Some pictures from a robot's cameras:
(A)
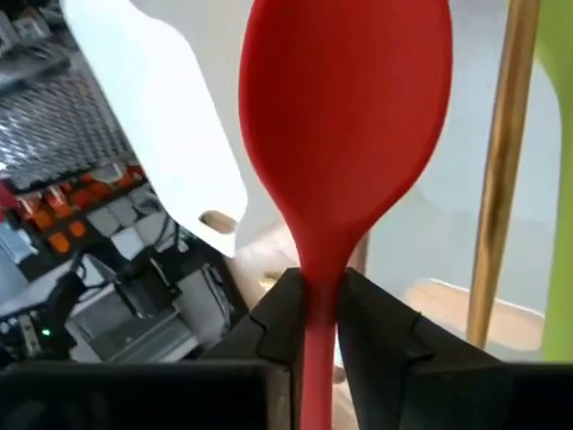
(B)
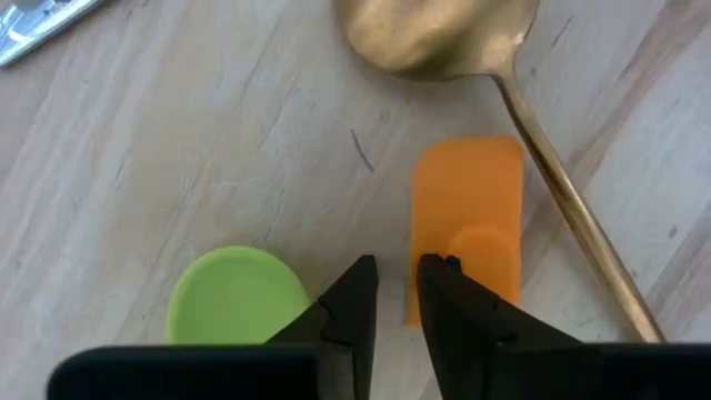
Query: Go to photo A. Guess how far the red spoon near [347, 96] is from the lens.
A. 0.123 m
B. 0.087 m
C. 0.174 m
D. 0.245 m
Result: B
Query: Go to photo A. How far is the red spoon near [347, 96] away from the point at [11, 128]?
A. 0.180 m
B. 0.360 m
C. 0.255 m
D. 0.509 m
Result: B
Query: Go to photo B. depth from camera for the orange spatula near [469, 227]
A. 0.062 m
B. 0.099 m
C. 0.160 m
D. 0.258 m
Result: B
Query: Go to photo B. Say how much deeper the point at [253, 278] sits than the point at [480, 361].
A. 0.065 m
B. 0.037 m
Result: B
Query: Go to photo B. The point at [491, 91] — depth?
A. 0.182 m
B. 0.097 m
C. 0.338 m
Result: B
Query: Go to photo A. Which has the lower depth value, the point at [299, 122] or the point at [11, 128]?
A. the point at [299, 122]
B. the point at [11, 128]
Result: A
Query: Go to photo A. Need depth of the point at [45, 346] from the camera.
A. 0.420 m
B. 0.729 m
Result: A
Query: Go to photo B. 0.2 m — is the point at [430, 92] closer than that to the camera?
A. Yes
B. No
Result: A
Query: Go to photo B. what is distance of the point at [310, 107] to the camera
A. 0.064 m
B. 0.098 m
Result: B
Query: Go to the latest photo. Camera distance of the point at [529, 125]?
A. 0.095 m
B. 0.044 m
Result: A
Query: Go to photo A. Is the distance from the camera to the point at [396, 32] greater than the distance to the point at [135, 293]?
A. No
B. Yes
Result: A
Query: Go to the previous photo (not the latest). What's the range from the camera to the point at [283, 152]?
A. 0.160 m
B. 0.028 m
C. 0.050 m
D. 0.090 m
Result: D
